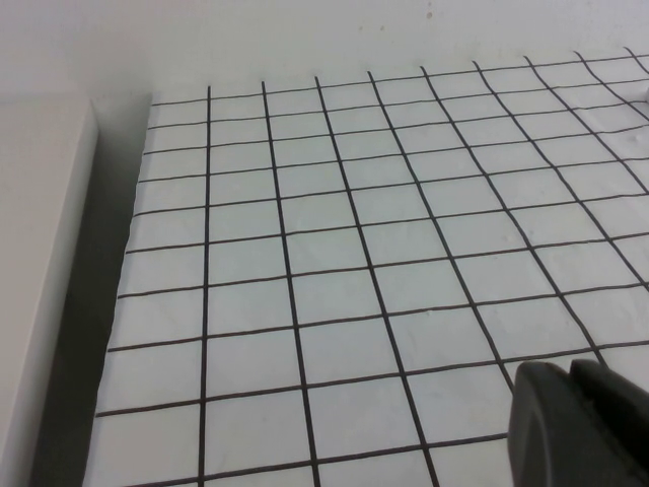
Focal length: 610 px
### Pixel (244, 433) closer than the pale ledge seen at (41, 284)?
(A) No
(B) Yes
B

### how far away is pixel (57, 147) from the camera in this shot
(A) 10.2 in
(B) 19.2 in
B

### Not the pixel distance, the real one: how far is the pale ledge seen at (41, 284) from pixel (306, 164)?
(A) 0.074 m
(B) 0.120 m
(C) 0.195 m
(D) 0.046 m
C

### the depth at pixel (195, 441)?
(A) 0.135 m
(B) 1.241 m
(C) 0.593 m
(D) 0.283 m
D

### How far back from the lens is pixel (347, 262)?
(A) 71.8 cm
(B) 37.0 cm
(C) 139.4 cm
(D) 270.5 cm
B

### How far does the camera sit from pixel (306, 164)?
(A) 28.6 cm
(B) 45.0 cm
B

